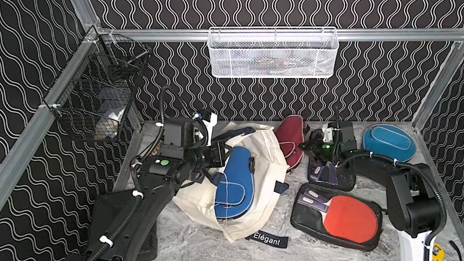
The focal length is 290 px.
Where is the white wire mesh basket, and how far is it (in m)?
(272, 52), 1.298 m
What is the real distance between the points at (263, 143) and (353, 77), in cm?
45.2
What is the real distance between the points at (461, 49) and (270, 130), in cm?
70.3
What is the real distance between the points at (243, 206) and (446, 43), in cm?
87.5
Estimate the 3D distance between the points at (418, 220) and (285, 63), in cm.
62.9
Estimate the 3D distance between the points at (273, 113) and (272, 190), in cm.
41.6
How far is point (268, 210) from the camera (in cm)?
93.1
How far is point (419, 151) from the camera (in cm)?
113.9
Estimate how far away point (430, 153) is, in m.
1.195
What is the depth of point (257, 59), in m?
0.971
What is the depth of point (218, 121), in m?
0.752
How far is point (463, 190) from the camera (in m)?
0.985
